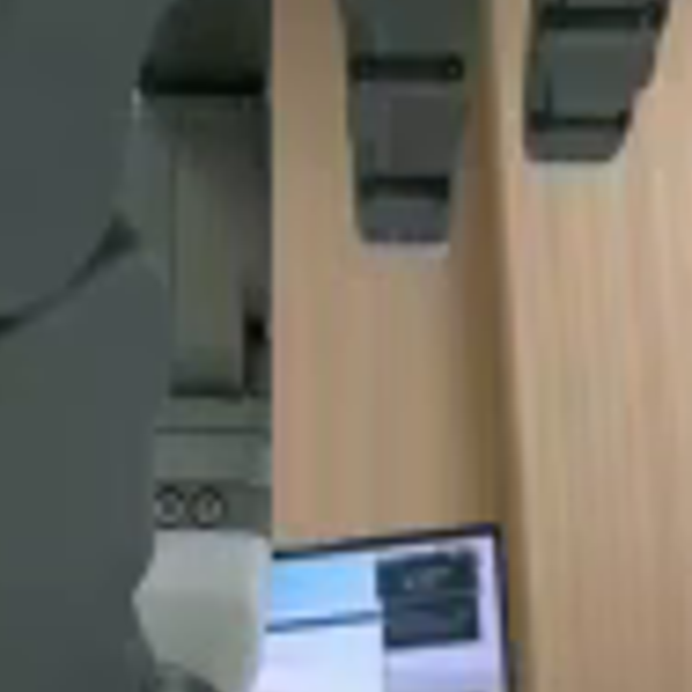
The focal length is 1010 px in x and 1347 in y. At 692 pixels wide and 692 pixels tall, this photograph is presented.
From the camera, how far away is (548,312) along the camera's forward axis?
266.4cm

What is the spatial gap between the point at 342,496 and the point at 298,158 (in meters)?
0.729

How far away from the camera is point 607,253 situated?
106.79 inches

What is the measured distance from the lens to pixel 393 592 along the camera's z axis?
1.066m

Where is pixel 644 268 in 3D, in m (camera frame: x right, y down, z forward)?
(0.790, -0.149, 2.717)

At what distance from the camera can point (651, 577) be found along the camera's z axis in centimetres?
254.5

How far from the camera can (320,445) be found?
8.955 feet

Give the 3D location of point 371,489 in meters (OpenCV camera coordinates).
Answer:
(0.070, 0.295, 2.716)

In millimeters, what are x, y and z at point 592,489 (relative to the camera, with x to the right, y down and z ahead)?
(633, 280, 2580)

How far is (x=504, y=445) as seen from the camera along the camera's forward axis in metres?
2.691

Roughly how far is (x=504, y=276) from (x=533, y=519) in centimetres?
49.0

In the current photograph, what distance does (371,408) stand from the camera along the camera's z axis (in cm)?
275.8

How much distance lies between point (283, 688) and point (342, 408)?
67.36 inches

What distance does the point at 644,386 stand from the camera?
104.21 inches

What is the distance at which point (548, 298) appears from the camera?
267.1cm
